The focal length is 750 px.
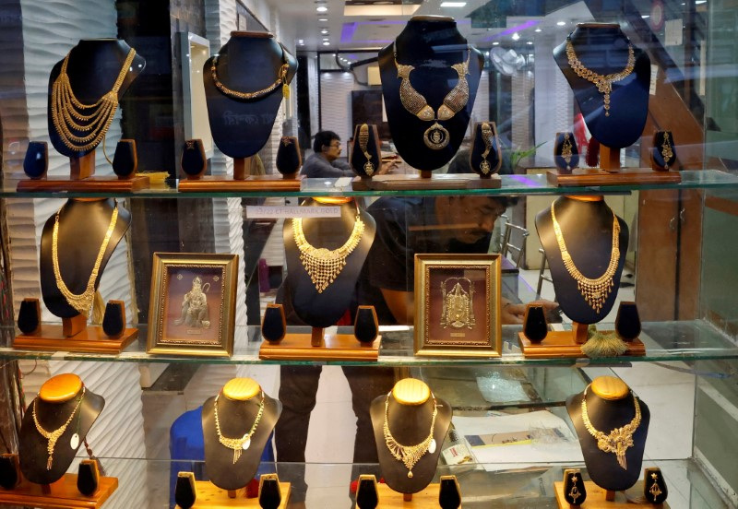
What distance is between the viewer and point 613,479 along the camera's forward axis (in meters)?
1.59

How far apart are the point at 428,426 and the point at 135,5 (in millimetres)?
1429

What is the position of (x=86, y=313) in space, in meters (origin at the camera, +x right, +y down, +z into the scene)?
(-0.64, 0.13, 1.70)

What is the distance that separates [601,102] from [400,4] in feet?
2.26

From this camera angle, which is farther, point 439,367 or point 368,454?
point 368,454

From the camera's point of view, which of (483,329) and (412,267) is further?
(412,267)

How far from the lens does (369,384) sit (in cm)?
217

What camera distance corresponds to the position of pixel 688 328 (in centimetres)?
178

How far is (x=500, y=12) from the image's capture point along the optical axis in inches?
81.4

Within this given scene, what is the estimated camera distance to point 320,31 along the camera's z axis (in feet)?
6.83

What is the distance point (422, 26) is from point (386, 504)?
1.02m

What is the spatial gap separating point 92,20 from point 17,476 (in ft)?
3.94

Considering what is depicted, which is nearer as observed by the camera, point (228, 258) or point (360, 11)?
point (228, 258)

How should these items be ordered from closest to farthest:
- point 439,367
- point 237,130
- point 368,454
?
point 237,130 → point 439,367 → point 368,454

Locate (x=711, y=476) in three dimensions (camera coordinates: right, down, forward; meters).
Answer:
(0.83, 0.54, 1.82)

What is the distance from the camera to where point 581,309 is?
1.54 metres

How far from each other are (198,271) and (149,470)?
1.90 feet

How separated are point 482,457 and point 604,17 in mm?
1183

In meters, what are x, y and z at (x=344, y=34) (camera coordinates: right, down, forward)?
(-0.07, -0.60, 2.07)

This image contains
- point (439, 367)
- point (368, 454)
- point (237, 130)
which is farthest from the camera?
point (368, 454)

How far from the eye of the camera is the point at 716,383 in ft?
5.84

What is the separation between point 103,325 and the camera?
1683 millimetres

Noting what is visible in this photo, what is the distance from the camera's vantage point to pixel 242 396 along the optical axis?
1.67 meters
